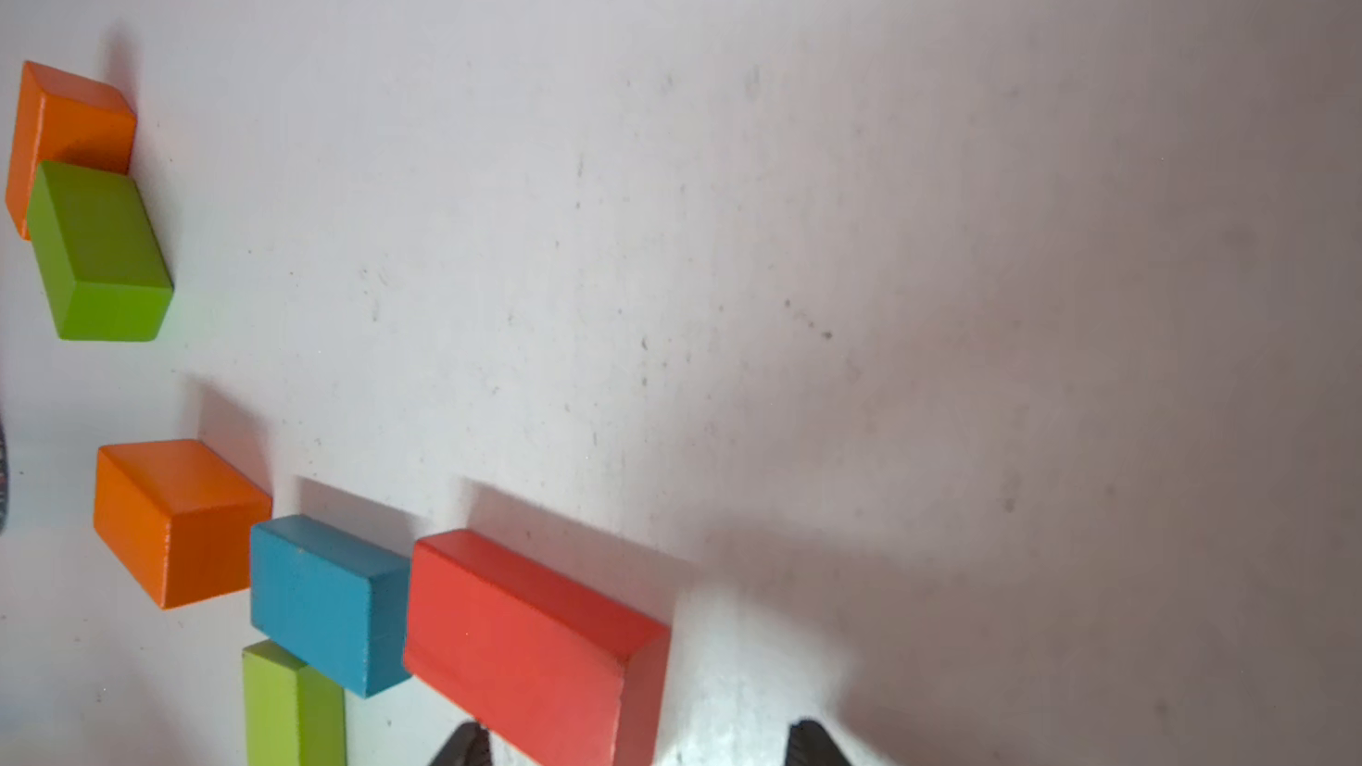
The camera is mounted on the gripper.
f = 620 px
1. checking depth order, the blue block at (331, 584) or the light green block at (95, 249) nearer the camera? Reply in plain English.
Of the two, the blue block at (331, 584) and the light green block at (95, 249), the one nearest the camera is the blue block.
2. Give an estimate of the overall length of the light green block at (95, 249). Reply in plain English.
From one end to the other, the light green block at (95, 249) is roughly 2.6in.
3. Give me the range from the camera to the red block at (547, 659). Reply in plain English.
In this image, the depth of the red block at (547, 659) is roughly 4.6in.
